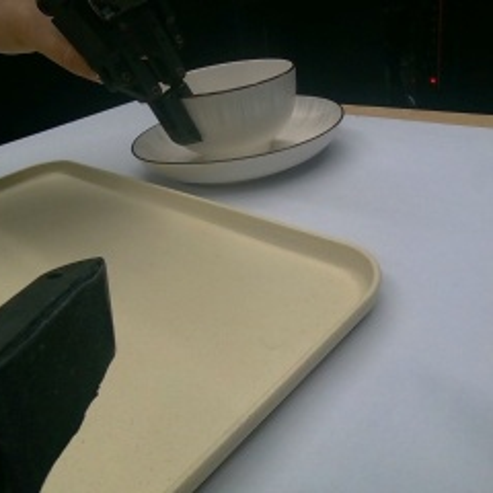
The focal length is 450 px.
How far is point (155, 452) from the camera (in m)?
0.151
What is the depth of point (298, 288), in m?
0.218
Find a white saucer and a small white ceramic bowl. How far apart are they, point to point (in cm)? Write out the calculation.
White saucer: at (210, 167), depth ≈ 31.1 cm
Small white ceramic bowl: at (241, 103), depth ≈ 31.8 cm
Difference across the image ≈ 5.1 cm
Depth difference = 31.8 − 31.1 = 0.7 cm
Straight-line distance = √(difference across the image² + depth difference²) = √(5.1² + 0.7²) = 5.1 cm
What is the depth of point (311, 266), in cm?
23.2
